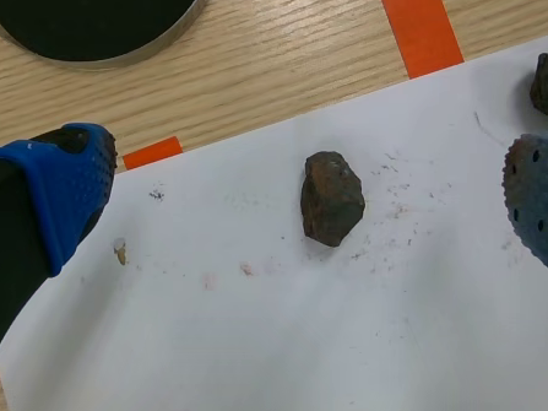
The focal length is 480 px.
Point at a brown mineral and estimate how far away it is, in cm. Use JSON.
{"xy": [334, 198], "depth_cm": 13.9}
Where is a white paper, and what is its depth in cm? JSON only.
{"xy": [350, 356], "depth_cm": 15.7}
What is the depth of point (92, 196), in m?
0.10
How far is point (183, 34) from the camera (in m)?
0.17
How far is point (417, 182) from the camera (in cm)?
16.1
